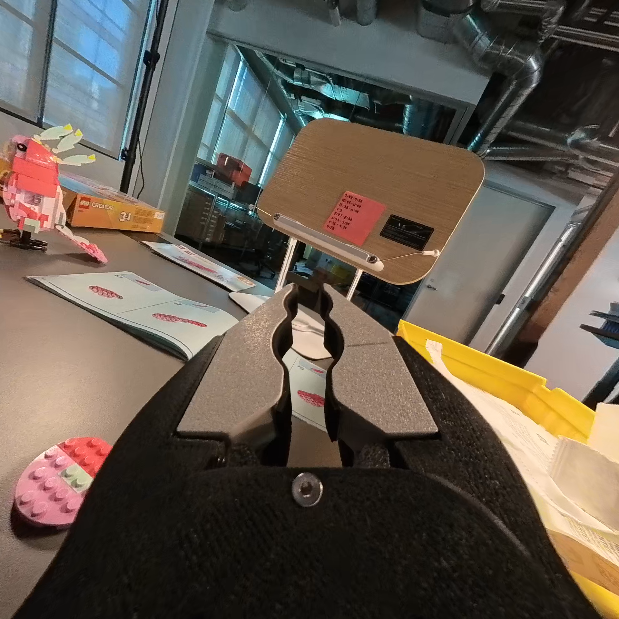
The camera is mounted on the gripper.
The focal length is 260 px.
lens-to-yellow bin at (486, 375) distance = 383 millimetres
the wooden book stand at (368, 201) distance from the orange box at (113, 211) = 517 millimetres
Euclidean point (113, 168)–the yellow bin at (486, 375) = 3921 millimetres
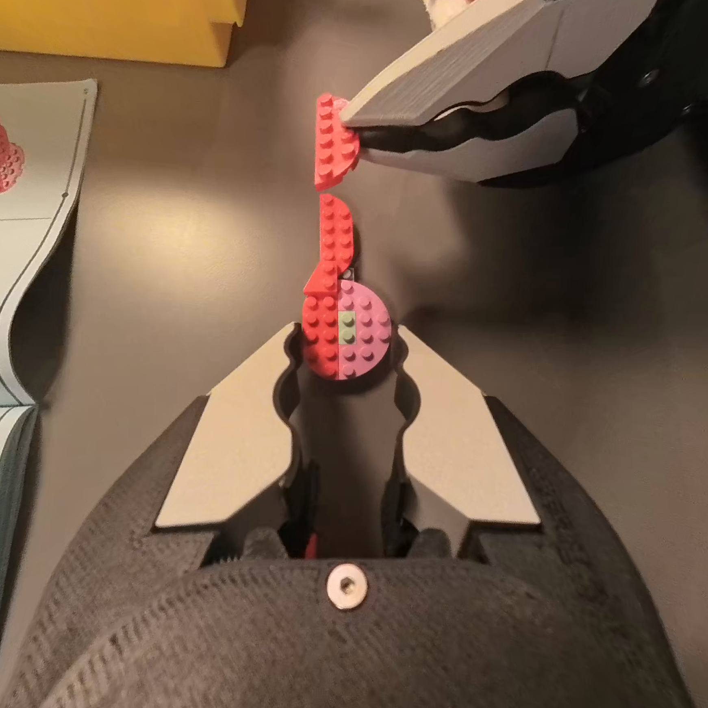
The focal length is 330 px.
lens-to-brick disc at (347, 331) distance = 146 millimetres
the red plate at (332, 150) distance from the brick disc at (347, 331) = 69 millimetres
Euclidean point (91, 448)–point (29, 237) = 107 millimetres
